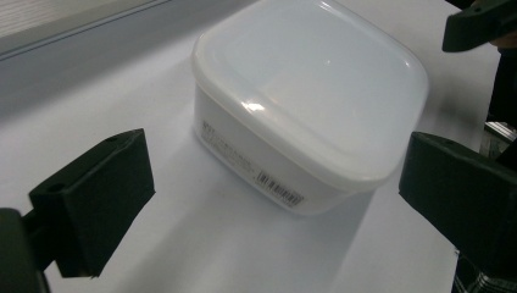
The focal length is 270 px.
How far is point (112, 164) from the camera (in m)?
0.069
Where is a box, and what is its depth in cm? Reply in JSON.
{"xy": [307, 101], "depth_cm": 12.5}
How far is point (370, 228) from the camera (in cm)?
17.2
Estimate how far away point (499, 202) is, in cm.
6.2
